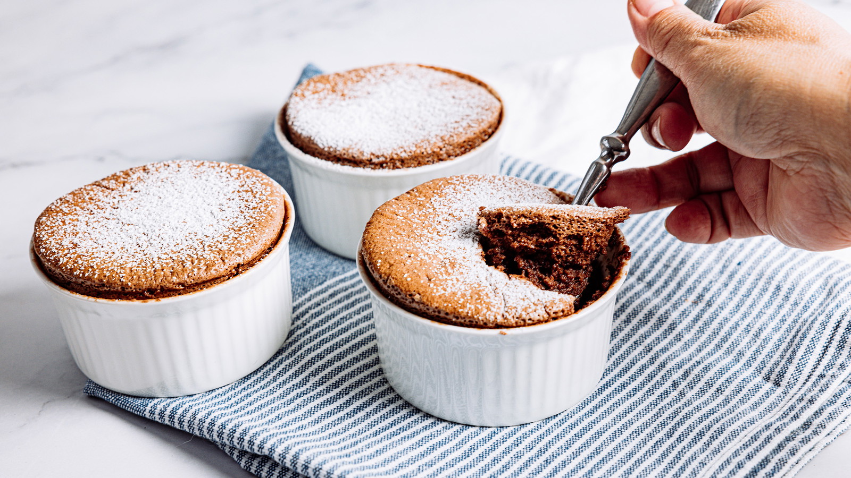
Q1. Tell me the distance from the camera to the browned soufflé crust at (160, 230). Use a full sentence.
A1. The estimated depth of the browned soufflé crust at (160, 230) from the camera is 430 millimetres.

Q2. If I'm looking through this camera, how far away is the white ceramic ramekin at (493, 360)? Use a full sentence.
A2. The distance between the lens and the white ceramic ramekin at (493, 360) is 396 millimetres.

Q3. I'd like to know the distance between the white ceramic ramekin at (493, 360) and the browned soufflé crust at (160, 230). Use a full sentence.
A3. The distance from the white ceramic ramekin at (493, 360) to the browned soufflé crust at (160, 230) is 132 millimetres.

Q4. What's the depth of the spot at pixel (748, 398) in this frame? Answer in a sentence.
A4. The distance from the camera to the spot at pixel (748, 398) comes out to 424 millimetres.

Q5. How much distance lies between the spot at pixel (425, 271) and the spot at pixel (257, 332), point to point? Use a full sentence.
A5. The spot at pixel (425, 271) and the spot at pixel (257, 332) are 75 millimetres apart.

Q6. From this vantage point, how far off is the spot at pixel (257, 332)? Use a full sentence.
A6. From the lens, the spot at pixel (257, 332) is about 439 millimetres away.

